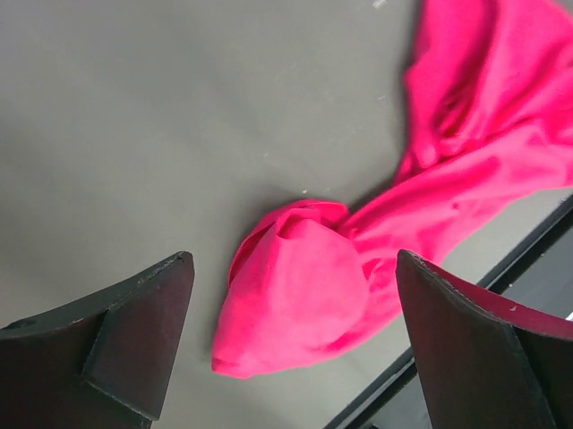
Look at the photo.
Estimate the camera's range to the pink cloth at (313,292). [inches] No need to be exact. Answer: around 10 inches
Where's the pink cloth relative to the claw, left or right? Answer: right
